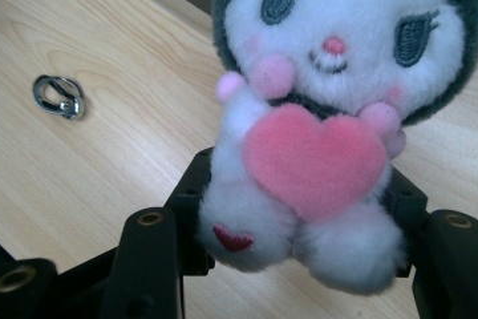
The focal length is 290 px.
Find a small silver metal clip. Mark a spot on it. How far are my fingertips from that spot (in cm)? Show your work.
Where the fingertips would meet: at (285, 176), depth ≈ 11.2 cm
Small silver metal clip: at (68, 108), depth ≈ 20.4 cm
Ahead = object depth - fingertip depth = 20.4 - 11.2 = 9.2 cm
Right of the fingertips ≈ -14.7 cm
Down from the fingertips ≈ -4.3 cm
Total distance = √(ahead² + right² + down²) = √(9.2² + (-14.7)² + (-4.3)²) = 17.9 cm
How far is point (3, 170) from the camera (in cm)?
22.0
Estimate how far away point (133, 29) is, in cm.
21.1
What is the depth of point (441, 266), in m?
0.06
